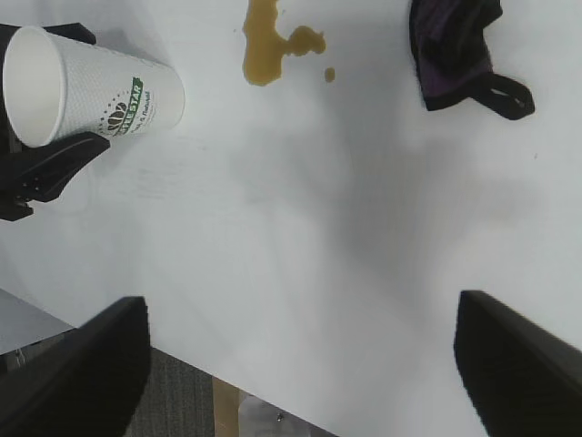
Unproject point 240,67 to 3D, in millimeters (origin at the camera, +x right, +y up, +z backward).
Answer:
(-42, 109, -366)

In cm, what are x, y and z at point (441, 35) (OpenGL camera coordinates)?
(7.7, 9.0, -24.6)

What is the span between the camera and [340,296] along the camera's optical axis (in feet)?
1.105

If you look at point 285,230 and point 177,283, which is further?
point 177,283

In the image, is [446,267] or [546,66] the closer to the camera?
[546,66]

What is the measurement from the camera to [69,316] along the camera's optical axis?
0.549 metres

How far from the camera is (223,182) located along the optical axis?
390 millimetres

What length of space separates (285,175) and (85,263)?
29.4 centimetres

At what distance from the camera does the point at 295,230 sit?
13.90 inches

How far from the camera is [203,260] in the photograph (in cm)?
41.4

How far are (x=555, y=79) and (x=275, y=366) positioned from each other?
0.280 meters

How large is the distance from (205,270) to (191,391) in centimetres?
148.8

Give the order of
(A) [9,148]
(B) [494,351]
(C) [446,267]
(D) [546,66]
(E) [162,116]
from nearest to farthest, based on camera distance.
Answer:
(B) [494,351] < (D) [546,66] < (C) [446,267] < (A) [9,148] < (E) [162,116]

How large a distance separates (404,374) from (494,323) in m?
0.234

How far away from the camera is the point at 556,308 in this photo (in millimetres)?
259

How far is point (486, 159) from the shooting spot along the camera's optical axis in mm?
270

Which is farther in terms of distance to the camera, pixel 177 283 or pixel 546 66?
pixel 177 283

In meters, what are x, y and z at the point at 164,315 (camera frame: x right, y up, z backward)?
(-0.126, -0.104, -0.453)

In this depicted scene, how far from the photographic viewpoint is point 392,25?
0.293 m

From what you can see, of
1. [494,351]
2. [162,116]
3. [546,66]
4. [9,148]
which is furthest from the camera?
[162,116]

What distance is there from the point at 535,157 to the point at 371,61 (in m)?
0.115

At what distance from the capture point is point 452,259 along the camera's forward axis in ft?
0.944

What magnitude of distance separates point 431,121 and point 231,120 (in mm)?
164
